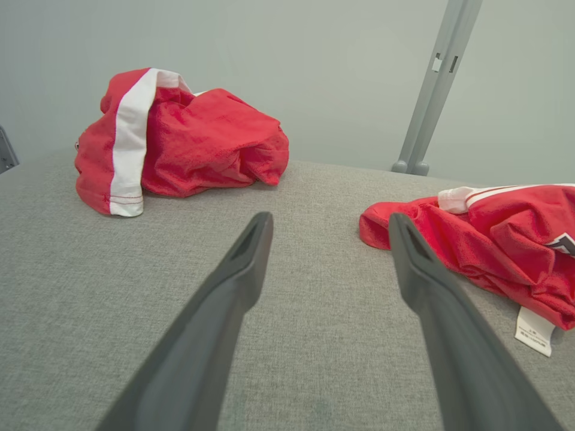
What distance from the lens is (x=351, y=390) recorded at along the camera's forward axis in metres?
0.166

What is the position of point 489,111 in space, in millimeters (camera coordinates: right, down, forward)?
(482, -249, 636)

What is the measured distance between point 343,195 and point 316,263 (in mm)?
115

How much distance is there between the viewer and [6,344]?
18.1cm

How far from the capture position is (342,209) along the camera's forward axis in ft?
0.997

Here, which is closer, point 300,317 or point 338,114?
point 300,317

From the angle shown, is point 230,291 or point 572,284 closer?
point 230,291

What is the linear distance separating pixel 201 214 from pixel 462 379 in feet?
0.834

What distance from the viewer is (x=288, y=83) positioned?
62.9 cm

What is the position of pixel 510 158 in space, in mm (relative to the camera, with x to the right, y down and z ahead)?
(598, -152, 712)

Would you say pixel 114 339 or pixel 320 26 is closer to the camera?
pixel 114 339

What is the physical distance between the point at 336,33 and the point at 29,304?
619mm

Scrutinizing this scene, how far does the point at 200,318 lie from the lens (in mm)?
72

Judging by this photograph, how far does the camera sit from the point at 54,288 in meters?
0.212

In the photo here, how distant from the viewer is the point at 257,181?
0.336m

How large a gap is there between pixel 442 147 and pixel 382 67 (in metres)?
0.257

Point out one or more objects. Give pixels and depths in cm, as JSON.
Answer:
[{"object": "garment", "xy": [536, 239], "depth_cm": 19.1}]

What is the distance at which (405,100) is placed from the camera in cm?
65.0
